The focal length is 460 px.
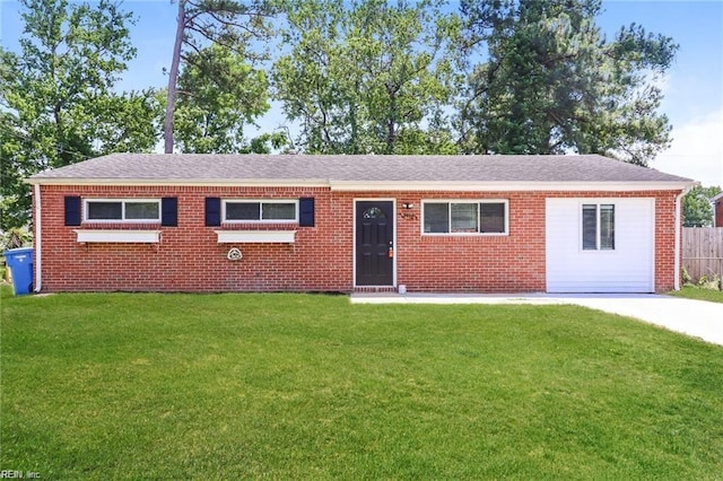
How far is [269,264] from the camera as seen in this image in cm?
1085

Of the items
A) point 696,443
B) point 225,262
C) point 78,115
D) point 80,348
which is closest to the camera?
point 696,443

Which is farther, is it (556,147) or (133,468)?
(556,147)

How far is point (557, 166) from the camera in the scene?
12.9 metres

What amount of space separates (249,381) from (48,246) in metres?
8.59

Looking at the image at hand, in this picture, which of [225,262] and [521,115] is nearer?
[225,262]

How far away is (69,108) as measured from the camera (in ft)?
72.1

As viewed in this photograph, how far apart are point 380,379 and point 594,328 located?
3984 millimetres

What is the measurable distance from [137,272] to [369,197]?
578 cm

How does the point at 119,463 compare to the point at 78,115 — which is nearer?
the point at 119,463

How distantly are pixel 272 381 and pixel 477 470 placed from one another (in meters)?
2.27

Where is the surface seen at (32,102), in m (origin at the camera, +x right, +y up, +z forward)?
(-15.23, 6.40, 21.08)

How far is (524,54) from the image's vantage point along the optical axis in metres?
22.5

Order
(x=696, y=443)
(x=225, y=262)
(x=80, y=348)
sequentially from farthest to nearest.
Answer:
(x=225, y=262) > (x=80, y=348) > (x=696, y=443)

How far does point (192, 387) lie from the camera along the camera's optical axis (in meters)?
4.42

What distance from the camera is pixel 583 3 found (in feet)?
81.1

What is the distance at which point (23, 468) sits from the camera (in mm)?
3082

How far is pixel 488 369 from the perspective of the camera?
502 centimetres

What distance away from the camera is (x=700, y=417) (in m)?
3.99

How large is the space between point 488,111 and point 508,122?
2.12m

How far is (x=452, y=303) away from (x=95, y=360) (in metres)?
6.27

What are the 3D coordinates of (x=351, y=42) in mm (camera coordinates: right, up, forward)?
(-515, 10637, 24453)

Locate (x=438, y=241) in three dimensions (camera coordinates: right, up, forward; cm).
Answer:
(186, -1, 1097)
